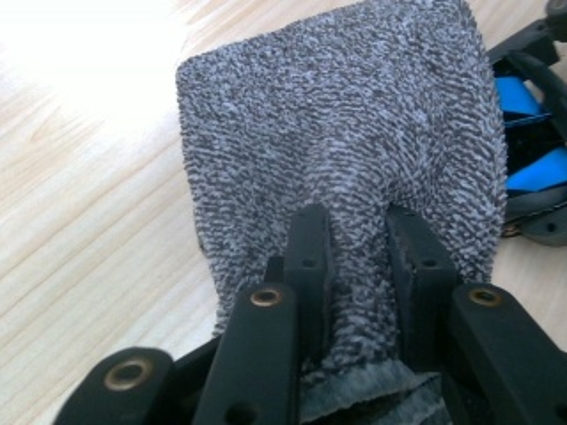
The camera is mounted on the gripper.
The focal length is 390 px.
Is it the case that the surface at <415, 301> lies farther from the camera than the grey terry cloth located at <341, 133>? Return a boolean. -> False
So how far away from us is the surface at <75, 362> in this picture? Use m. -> About 0.143 m
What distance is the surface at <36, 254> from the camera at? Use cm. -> About 16.3 cm
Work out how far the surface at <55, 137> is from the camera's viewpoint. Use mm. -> About 189 mm
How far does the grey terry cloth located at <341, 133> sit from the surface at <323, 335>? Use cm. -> About 5.6 cm
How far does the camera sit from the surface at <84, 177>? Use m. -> About 0.178 m
